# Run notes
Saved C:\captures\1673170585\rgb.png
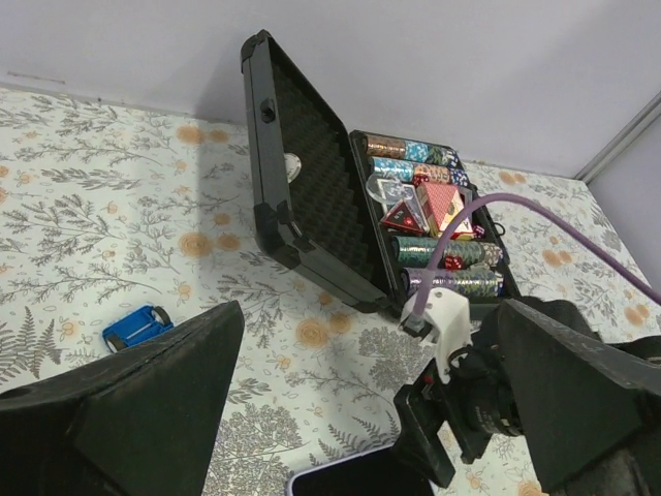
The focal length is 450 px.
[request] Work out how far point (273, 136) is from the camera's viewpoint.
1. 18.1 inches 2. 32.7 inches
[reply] 1. 18.1 inches
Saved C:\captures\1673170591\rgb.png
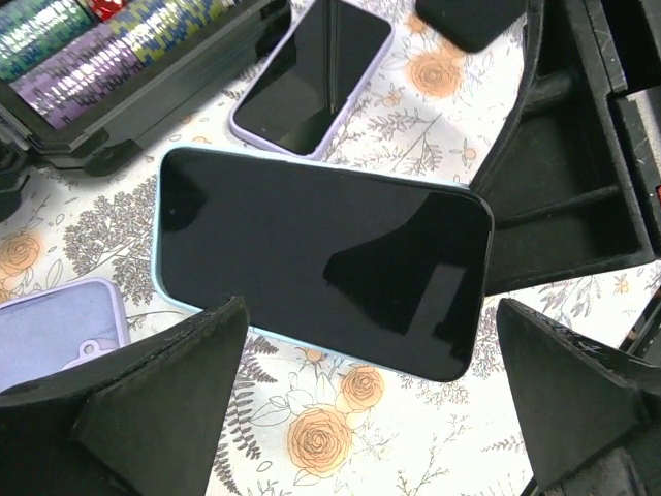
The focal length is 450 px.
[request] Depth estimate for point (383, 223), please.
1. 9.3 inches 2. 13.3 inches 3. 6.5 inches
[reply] 3. 6.5 inches
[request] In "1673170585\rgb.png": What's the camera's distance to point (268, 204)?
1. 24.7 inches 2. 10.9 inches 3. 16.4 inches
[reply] 3. 16.4 inches
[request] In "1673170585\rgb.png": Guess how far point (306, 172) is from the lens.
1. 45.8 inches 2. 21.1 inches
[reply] 2. 21.1 inches
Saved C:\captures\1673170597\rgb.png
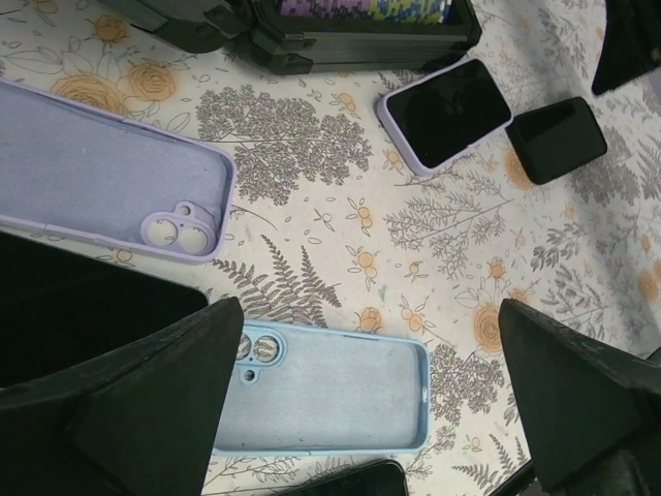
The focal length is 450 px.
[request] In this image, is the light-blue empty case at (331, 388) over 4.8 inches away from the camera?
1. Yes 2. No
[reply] 1. Yes
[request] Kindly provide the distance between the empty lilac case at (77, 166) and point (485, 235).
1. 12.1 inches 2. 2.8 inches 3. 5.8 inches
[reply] 1. 12.1 inches
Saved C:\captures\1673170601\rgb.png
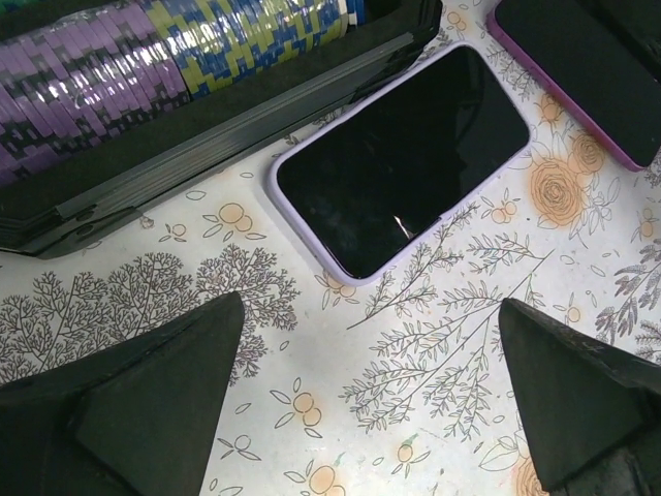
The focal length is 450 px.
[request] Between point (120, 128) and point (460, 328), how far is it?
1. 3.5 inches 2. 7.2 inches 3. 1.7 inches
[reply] 2. 7.2 inches
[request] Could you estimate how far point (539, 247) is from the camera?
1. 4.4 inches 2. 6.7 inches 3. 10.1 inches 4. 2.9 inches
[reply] 3. 10.1 inches
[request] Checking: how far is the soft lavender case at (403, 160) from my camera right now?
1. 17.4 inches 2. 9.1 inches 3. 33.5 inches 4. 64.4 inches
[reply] 2. 9.1 inches
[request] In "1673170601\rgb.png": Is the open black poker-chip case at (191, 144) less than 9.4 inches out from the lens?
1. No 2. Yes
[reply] 2. Yes
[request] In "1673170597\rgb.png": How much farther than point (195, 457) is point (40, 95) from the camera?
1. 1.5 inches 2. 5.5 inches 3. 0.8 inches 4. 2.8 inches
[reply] 2. 5.5 inches
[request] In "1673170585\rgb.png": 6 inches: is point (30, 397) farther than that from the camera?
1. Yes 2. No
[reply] 2. No
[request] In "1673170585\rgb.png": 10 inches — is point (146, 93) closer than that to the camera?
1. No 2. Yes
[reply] 1. No
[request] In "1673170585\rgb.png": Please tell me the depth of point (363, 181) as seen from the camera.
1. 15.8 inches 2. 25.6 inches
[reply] 2. 25.6 inches
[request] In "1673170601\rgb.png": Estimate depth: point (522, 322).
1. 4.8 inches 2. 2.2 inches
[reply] 1. 4.8 inches
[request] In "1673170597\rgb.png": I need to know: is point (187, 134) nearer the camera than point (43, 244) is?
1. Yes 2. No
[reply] 2. No
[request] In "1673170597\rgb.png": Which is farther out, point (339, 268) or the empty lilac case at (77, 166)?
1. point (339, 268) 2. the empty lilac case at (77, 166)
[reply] 1. point (339, 268)
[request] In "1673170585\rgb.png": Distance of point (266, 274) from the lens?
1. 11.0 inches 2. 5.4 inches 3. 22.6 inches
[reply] 3. 22.6 inches
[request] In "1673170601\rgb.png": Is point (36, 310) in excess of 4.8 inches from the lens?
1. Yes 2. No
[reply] 1. Yes
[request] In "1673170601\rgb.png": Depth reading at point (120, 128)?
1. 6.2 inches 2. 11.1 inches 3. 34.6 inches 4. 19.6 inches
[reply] 1. 6.2 inches
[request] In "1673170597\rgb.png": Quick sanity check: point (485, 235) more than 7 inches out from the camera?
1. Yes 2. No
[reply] 1. Yes
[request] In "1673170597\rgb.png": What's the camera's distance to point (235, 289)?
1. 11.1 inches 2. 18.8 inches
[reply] 1. 11.1 inches
